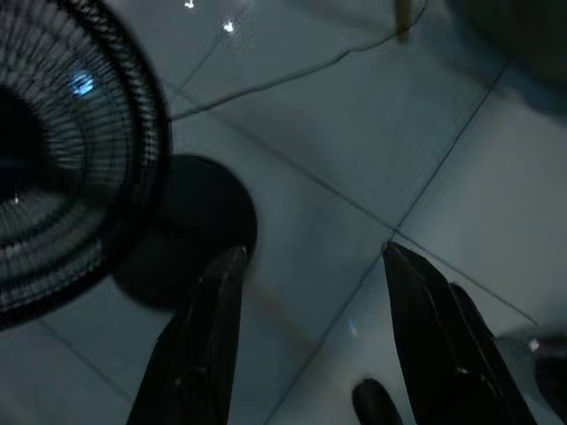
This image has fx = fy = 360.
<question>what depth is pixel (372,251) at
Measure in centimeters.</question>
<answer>68.3 cm</answer>
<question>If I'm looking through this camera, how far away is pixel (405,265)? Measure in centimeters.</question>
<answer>9.8 cm</answer>
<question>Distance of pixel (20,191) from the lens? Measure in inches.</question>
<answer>12.4 in</answer>
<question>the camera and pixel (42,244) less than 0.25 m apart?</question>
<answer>no</answer>
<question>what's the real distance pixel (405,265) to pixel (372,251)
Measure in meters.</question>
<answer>0.602 m</answer>
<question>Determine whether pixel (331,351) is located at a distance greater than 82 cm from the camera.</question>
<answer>no</answer>
